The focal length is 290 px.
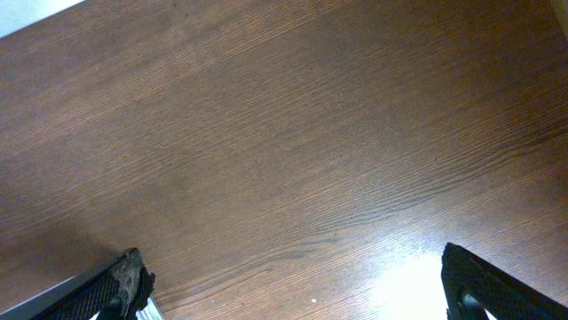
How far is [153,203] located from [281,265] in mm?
184

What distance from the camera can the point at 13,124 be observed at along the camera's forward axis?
0.376 m

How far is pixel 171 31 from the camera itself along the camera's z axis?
14.72 inches

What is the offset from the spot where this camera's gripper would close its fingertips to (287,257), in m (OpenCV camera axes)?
(0.008, 0.092, 0.277)

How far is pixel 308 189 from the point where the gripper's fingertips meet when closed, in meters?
0.279

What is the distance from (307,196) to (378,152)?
10.8 centimetres

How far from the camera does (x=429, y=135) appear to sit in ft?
1.213

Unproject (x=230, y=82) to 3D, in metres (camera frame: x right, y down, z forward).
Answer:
(-0.066, -0.099, 0.373)

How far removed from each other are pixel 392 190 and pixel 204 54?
0.300m

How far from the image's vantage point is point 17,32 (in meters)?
0.376

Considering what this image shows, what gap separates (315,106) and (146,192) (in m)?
0.246

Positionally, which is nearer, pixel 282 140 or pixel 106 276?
pixel 106 276

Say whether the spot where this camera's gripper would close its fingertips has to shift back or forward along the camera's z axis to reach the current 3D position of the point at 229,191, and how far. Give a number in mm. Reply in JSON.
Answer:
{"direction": "forward", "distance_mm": 277}

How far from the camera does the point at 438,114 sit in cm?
37.0

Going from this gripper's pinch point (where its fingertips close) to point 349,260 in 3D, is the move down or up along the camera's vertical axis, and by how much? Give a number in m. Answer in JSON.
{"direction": "down", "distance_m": 0.095}

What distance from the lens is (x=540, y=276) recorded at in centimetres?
36.9

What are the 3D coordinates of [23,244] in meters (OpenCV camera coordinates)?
(-0.339, 0.112, 0.375)

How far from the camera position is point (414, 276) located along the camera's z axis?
370mm

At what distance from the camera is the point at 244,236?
1.220 feet

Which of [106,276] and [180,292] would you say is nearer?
[106,276]

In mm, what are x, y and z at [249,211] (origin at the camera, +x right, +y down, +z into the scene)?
(-41, 67, 372)

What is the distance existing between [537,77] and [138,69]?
51.9 cm

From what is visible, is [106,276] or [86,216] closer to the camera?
[106,276]

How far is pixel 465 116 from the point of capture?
36.9cm

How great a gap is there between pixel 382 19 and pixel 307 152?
19.9 cm
